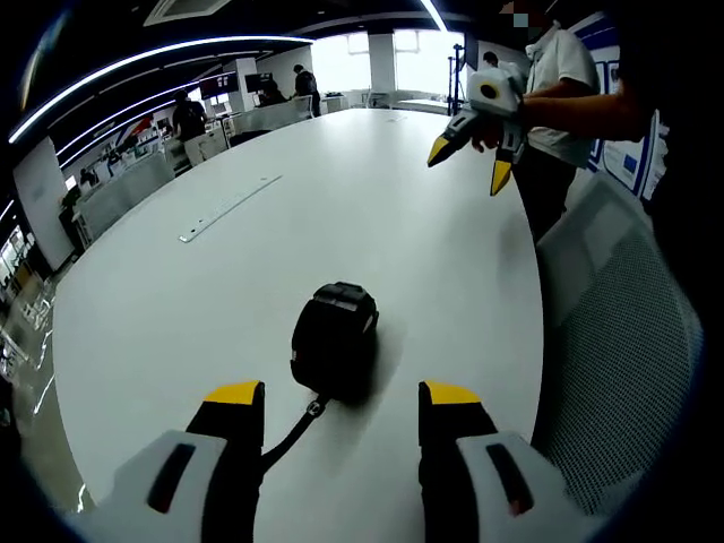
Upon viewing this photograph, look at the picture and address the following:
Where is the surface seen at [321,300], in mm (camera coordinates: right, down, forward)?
(-22, 16, 161)

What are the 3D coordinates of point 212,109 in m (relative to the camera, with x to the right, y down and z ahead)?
(-2.171, -2.568, 2.509)

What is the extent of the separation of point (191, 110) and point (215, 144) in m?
0.625

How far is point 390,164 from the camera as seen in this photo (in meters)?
0.570

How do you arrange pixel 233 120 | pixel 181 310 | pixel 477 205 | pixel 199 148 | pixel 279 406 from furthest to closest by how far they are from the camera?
pixel 233 120
pixel 199 148
pixel 477 205
pixel 181 310
pixel 279 406

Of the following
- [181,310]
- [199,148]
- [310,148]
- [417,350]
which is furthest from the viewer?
[199,148]

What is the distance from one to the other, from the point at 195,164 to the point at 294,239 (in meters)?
3.114

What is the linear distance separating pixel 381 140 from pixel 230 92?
3514 mm

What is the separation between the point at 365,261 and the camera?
12.20 inches

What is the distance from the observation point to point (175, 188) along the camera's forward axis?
646 millimetres

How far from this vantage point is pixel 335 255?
32.3 centimetres

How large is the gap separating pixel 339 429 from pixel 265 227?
1.079 ft

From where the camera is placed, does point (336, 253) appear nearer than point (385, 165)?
Yes

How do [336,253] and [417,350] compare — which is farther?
[336,253]

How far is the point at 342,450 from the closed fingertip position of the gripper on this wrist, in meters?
0.094

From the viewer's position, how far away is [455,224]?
36.4cm

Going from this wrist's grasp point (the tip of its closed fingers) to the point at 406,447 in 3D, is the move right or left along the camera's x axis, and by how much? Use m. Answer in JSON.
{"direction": "right", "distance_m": 0.040}

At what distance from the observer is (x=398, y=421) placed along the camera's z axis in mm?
173

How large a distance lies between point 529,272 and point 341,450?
330 millimetres

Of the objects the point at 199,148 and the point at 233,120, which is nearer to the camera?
the point at 199,148

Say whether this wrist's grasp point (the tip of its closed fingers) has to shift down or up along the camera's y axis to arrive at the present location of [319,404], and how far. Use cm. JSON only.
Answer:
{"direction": "down", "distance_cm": 5.1}

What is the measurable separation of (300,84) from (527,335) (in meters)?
4.718

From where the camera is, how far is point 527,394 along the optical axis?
0.170 meters

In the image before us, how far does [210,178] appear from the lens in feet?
2.097

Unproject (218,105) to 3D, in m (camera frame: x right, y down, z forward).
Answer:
(-2.102, -2.664, 2.572)

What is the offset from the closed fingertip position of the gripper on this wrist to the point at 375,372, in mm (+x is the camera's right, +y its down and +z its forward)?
(16, 30, 92)

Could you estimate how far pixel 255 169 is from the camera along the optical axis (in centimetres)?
62.7
